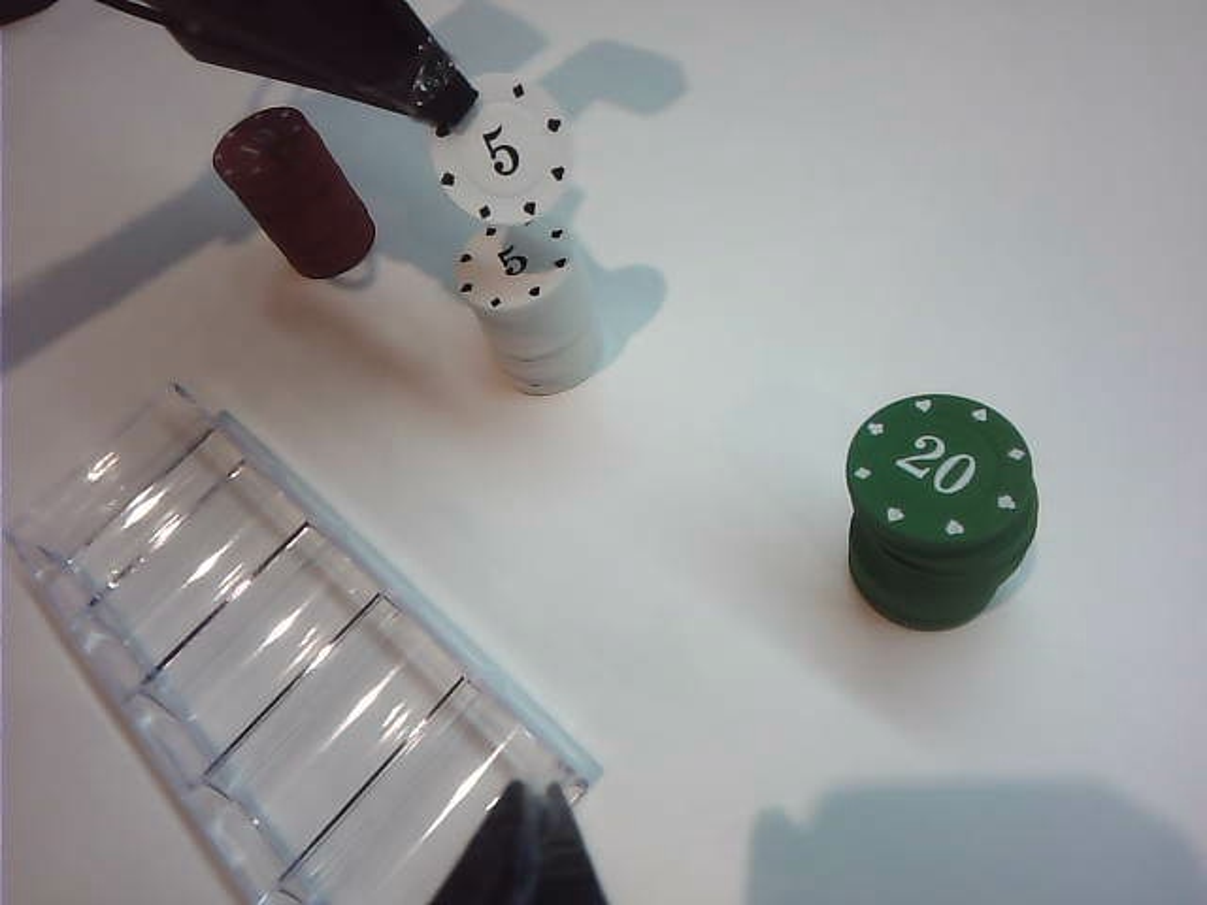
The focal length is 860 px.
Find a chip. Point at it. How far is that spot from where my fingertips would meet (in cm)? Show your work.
Where the fingertips would meet: pixel (534, 784), depth ≈ 9.6 cm
Chip: pixel (500, 164), depth ≈ 24.1 cm
Ahead = object depth - fingertip depth = 24.1 - 9.6 = 14.5 cm
Right of the fingertips ≈ -2.3 cm
Down from the fingertips ≈ -11.7 cm
Total distance = sqrt(ahead^2 + right^2 + down^2) = sqrt(14.5^2 + (-2.3)^2 + (-11.7)^2) = 18.8 cm
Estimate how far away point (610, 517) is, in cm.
27.1
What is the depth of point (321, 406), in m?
0.323
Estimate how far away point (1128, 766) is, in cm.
20.4
